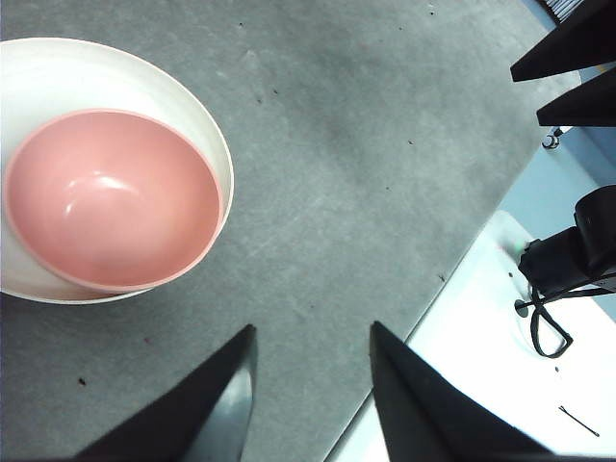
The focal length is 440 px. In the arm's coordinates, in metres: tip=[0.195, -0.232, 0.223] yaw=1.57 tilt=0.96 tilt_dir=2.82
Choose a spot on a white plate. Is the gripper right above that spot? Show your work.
White plate: pixel (52, 77)
Spot straight below the gripper: (189, 425)
Offset right in the picture ≈ -0.128 m
Offset up in the picture ≈ 0.195 m
Picture right, in the arm's axes = (cos(yaw), sin(yaw)) = (cos(1.57), sin(1.57)) = (0.001, 1.000)
Picture up, in the arm's axes = (-sin(yaw), cos(yaw)) = (-1.000, 0.001)
Move = offset right × picture right + offset up × picture up = -0.128 × (0.001, 1.000) + 0.195 × (-1.000, 0.001) = (-0.195, -0.128) m
Target = tip + move = (0.195, -0.232) + (-0.195, -0.128) = (0.000, -0.360) m
Distance to move = √((-0.195)² + (-0.128)²) = 0.233 m
Lined up (within 0.02 m)? 0.233 ≥ 0.02, so no
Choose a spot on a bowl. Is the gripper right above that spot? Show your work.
Bowl: pixel (114, 201)
Spot straight below the gripper: (189, 425)
Offset right in the picture ≈ -0.074 m
Offset up in the picture ≈ 0.125 m
Picture right, in the arm's axes = (cos(yaw), sin(yaw)) = (cos(1.57), sin(1.57)) = (0.001, 1.000)
Picture up, in the arm's axes = (-sin(yaw), cos(yaw)) = (-1.000, 0.001)
Move = offset right × picture right + offset up × picture up = -0.074 × (0.001, 1.000) + 0.125 × (-1.000, 0.001) = (-0.125, -0.074) m
Target = tip + move = (0.195, -0.232) + (-0.125, -0.074) = (0.070, -0.306) m
Distance to move = √((-0.125)² + (-0.074)²) = 0.145 m
Lined up (within 0.02 m)? 0.145 ≥ 0.02, so no
